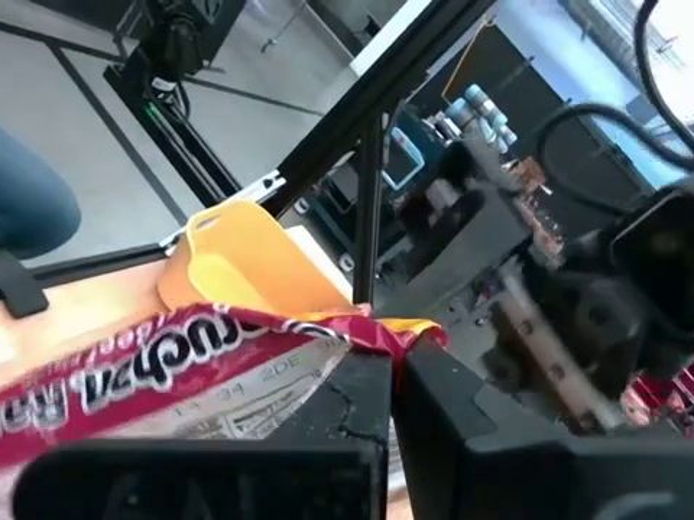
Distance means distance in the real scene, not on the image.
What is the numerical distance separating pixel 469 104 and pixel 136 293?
226.6cm

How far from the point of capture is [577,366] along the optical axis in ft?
0.581

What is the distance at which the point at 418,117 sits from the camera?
2.483 metres

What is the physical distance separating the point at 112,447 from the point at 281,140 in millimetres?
3468

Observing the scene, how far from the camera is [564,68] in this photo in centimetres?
394.2

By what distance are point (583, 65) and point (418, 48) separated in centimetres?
422.6

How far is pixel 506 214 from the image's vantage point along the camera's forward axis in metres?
0.176

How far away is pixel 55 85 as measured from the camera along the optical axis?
189.5 centimetres

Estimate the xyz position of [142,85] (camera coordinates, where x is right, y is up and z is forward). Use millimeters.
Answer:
(-259, 220, 585)

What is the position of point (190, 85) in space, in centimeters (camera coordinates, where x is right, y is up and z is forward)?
(-97.1, 107.8, 287.2)

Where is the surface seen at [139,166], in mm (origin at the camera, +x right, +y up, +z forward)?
(-878, 394, 1958)

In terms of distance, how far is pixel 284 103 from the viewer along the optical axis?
3.876m

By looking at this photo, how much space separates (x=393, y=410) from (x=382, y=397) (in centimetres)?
2.2

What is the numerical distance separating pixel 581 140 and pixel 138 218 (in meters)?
3.668

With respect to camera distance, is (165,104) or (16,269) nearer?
(16,269)

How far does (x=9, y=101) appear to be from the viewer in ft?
5.388

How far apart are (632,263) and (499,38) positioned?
4.126 meters

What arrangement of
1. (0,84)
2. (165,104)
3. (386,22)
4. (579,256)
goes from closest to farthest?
(579,256) < (165,104) < (0,84) < (386,22)

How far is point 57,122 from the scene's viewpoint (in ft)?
5.774

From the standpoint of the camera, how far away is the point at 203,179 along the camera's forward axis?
59.1cm

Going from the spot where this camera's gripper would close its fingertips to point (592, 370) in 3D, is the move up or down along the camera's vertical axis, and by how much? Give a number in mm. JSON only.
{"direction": "down", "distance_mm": 22}

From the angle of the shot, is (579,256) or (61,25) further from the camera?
(61,25)

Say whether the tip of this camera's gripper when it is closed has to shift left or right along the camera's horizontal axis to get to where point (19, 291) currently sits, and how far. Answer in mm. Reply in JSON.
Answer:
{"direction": "left", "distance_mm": 239}

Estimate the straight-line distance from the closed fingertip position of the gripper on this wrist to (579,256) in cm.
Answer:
11.3

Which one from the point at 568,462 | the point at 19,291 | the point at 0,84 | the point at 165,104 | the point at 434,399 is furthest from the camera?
the point at 0,84

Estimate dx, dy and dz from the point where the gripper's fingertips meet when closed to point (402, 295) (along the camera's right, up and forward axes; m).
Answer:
(0.011, 0.007, 0.055)

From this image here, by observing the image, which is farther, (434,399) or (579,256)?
(579,256)
